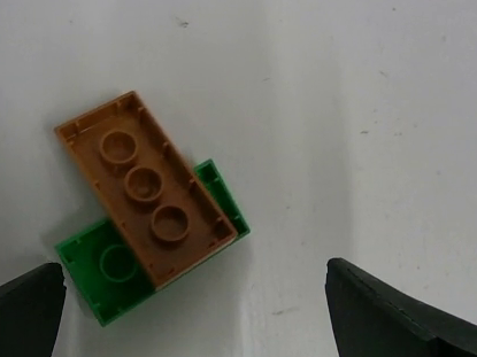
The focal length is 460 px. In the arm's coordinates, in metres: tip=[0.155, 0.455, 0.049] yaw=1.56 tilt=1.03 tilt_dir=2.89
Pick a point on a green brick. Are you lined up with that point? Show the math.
Green brick: at (107, 269)
Spot straight below the gripper: (194, 270)
Error right in the picture ≈ -0.026 m
Error up in the picture ≈ 0.001 m
Picture right, in the arm's axes = (cos(yaw), sin(yaw)) = (cos(1.56), sin(1.56)) = (0.011, 1.000)
Picture up, in the arm's axes = (-sin(yaw), cos(yaw)) = (-1.000, 0.011)
Move = error right × picture right + error up × picture up = -0.026 × (0.011, 1.000) + 0.001 × (-1.000, 0.011) = (-0.001, -0.026) m
New position = tip + move = (0.155, 0.455) + (-0.001, -0.026) = (0.154, 0.429) m
Length of the move = √((-0.001)² + (-0.026)²) = 0.026 m
Lined up (within 0.02 m)? 0.026 ≥ 0.02, so no
